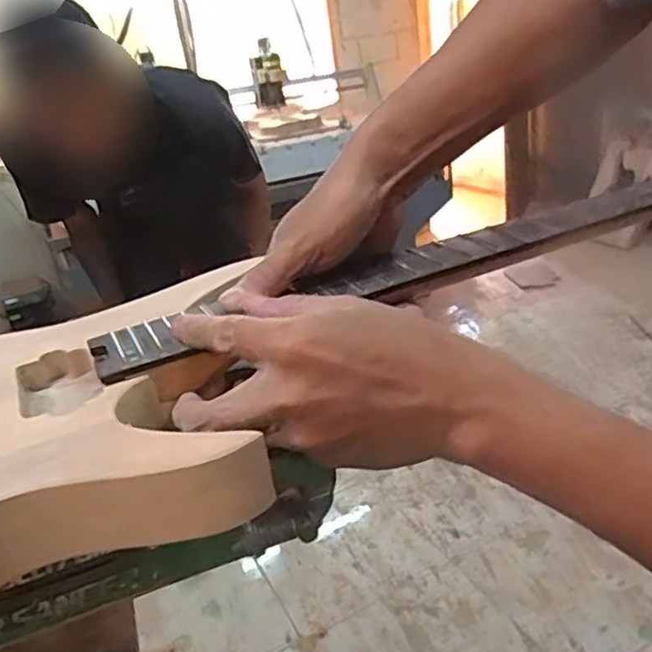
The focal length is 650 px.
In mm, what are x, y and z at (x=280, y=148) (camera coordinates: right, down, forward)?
(-177, -697, 2576)

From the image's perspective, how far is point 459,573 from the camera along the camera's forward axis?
4.837ft

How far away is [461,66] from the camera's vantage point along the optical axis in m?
0.414

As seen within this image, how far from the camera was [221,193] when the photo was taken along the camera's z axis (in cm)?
150.2

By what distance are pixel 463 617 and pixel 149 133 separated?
1.223 m

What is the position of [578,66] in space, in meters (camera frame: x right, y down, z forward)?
(0.164, -0.168, 0.423)

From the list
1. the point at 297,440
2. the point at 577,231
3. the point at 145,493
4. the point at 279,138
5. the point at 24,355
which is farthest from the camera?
the point at 279,138

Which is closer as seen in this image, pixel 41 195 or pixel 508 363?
pixel 508 363

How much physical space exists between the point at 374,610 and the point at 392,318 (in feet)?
4.169

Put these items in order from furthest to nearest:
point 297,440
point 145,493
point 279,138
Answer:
1. point 279,138
2. point 297,440
3. point 145,493

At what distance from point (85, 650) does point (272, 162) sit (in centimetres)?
231.0

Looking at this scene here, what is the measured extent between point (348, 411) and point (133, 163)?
1245 mm

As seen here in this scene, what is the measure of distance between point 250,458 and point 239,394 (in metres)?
0.041

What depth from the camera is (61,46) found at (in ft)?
3.782

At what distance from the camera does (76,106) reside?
123.0 cm

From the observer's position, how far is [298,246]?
1.279 feet

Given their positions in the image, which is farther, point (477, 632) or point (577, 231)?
point (477, 632)

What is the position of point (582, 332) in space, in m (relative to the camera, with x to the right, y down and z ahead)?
(0.983, 0.024, 2.461)

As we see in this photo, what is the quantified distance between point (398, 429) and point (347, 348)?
1.80 inches

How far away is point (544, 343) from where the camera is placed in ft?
8.018

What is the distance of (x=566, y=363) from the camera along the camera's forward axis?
7.318ft

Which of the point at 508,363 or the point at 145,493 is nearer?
the point at 145,493

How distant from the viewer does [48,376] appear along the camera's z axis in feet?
1.271
